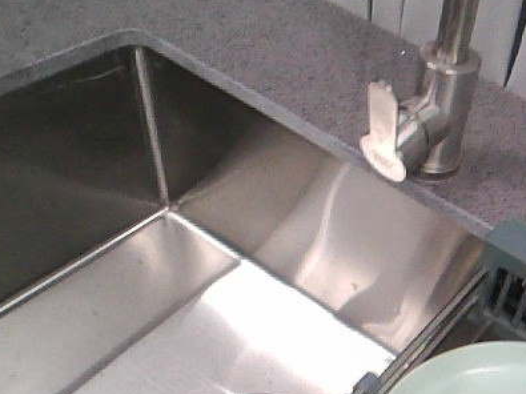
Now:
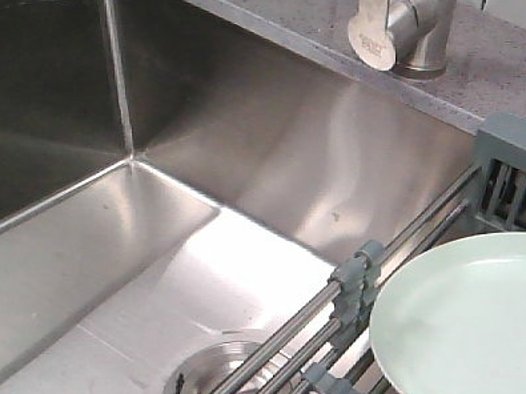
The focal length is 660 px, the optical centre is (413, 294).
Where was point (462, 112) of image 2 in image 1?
[472, 218]
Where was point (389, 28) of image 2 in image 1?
[399, 148]
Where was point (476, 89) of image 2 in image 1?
[487, 191]
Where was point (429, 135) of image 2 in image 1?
[439, 235]
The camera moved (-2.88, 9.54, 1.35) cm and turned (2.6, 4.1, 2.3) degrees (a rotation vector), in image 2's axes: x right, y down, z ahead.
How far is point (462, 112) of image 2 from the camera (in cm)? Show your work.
Same point in image 1: (472, 218)
Lens distortion: small
Corrected for the turn = (472, 218) rotated by (-2.6, -4.1, -2.3) degrees = (422, 247)
Shift in y = 247 − 112 = 135 px
Pixels from centre = 247 − 294 = -47 px
Depth = (focal length × move down − pixels from centre × move ahead) ÷ shift = (660 × 9.54 − (-47) × 1.35) ÷ 135 = (6296.4 − (-63.45)) ÷ 135 = 6359.85 ÷ 135 = 47.1 cm
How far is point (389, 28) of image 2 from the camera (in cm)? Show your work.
Same point in image 1: (399, 148)
Lens distortion: small
Corrected for the turn = (399, 148) rotated by (-2.6, -4.1, -2.3) degrees = (347, 180)
Shift in y = 180 − 28 = 152 px
Pixels from centre = 180 − 294 = -114 px
Depth = (focal length × move down − pixels from centre × move ahead) ÷ shift = (660 × 9.54 − (-114) × 1.35) ÷ 152 = (6296.4 − (-153.9)) ÷ 152 = 6450.3 ÷ 152 = 42.4 cm
